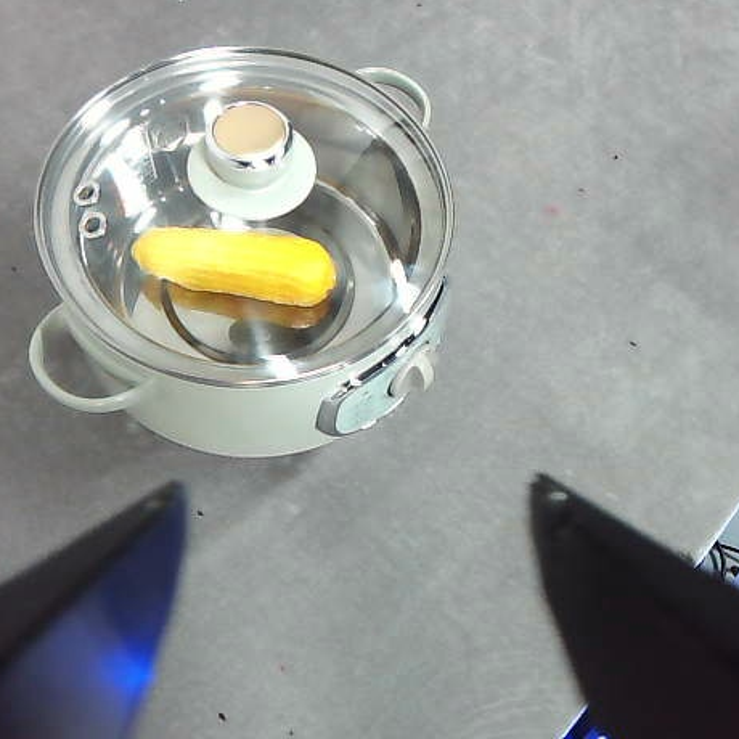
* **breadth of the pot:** 0.230 metres.
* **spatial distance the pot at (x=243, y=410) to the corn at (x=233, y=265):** 0.100 metres.
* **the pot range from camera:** 0.400 metres.
